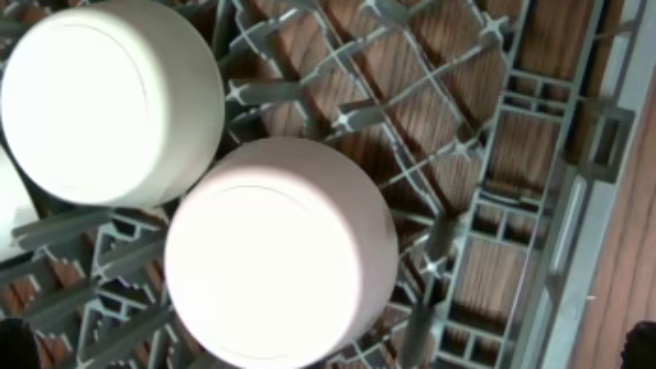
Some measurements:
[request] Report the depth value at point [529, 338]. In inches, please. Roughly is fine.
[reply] About 12 in from the camera.
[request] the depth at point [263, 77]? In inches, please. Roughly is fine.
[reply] 14 in from the camera.
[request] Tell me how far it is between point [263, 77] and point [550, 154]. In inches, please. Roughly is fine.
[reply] Estimated: 7 in.
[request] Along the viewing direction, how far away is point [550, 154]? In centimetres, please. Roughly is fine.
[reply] 33 cm or so.
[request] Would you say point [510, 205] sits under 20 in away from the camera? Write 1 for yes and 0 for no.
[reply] 1
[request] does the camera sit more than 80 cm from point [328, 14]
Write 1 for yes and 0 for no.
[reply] 0
